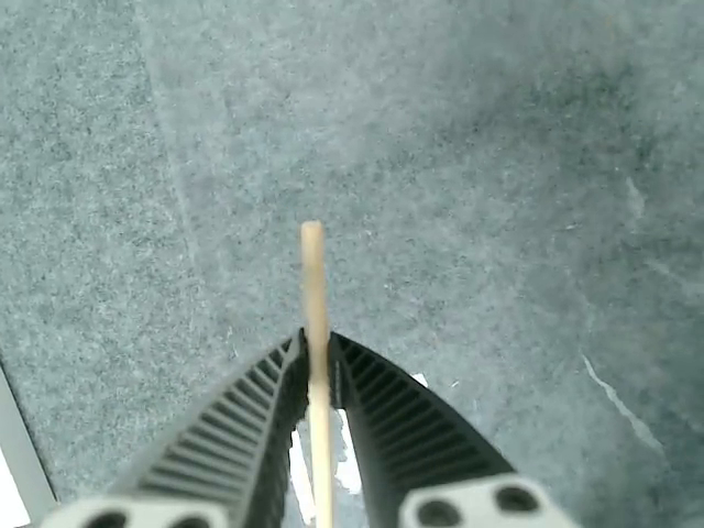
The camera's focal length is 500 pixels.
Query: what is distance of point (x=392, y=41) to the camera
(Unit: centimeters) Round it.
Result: 25 centimetres.
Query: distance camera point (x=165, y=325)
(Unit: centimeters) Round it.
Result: The camera is 29 centimetres from point (x=165, y=325).
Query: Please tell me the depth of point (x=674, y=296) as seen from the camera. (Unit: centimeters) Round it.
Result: Somewhere near 24 centimetres.
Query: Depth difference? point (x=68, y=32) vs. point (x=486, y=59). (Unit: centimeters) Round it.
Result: I'd say 4 centimetres.
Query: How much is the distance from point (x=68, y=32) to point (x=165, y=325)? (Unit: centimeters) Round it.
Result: Best guess: 18 centimetres.
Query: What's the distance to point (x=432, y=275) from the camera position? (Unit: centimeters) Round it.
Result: 26 centimetres or so.
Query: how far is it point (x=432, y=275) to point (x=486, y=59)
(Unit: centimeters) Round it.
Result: Straight line: 11 centimetres.
